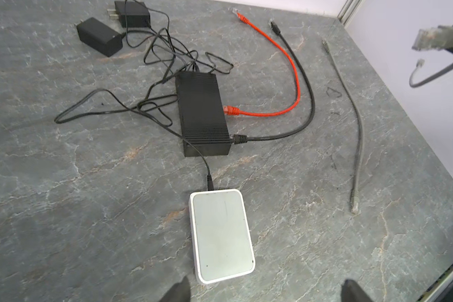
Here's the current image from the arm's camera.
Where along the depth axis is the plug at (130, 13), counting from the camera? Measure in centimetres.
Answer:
40.1
